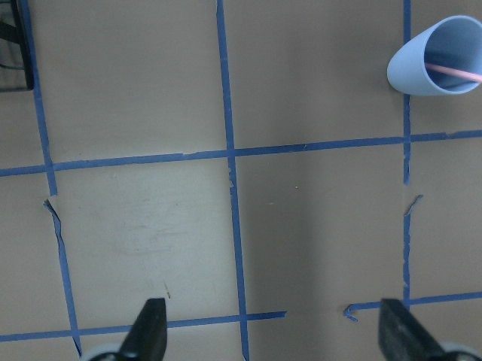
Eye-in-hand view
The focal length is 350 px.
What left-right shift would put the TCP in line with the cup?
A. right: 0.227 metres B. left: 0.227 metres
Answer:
A. right: 0.227 metres
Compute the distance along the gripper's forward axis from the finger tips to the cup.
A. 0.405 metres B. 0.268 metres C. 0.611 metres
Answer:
B. 0.268 metres
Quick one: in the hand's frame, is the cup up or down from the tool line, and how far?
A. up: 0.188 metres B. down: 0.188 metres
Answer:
A. up: 0.188 metres
